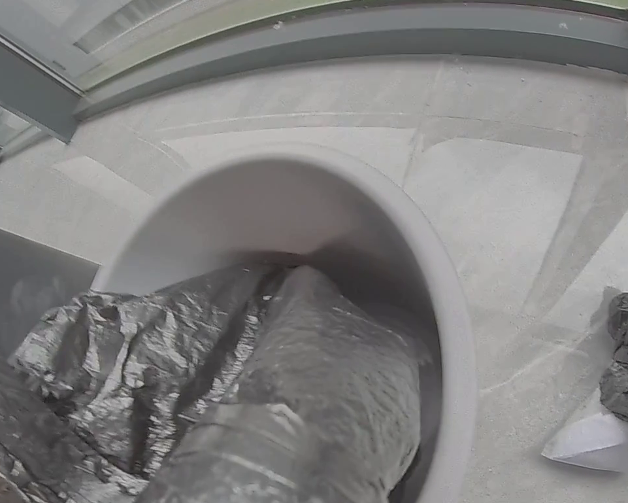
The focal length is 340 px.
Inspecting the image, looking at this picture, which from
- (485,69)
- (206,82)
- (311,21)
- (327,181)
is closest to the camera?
(327,181)

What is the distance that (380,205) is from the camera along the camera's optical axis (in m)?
0.123

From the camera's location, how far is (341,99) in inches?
20.10

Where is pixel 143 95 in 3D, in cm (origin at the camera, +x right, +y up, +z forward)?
(-44.0, 40.9, 83.2)

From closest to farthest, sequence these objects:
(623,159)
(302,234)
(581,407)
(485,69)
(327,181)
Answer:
(327,181) < (302,234) < (581,407) < (623,159) < (485,69)

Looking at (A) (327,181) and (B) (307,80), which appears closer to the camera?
(A) (327,181)

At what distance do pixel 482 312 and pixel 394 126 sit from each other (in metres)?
0.273

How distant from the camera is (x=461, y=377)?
0.305 ft

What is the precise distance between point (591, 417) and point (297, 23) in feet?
2.308

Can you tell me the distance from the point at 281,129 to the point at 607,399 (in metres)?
0.546

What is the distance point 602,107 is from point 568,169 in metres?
0.115

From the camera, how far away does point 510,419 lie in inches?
10.15

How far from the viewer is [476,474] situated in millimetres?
252

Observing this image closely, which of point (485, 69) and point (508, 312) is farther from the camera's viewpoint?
point (485, 69)

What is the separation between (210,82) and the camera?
709 mm

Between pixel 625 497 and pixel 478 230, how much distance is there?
1.033 feet

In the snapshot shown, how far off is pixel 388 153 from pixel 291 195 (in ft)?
1.006

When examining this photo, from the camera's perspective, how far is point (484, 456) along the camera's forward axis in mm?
255

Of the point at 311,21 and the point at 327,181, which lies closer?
the point at 327,181

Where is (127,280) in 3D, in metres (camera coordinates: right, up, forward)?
(-0.118, -0.014, 0.205)

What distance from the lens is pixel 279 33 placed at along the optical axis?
0.583m

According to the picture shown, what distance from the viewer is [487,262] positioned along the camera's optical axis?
1.071 feet

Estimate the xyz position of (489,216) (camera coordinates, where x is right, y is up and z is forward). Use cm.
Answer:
(18.9, 4.4, 34.4)
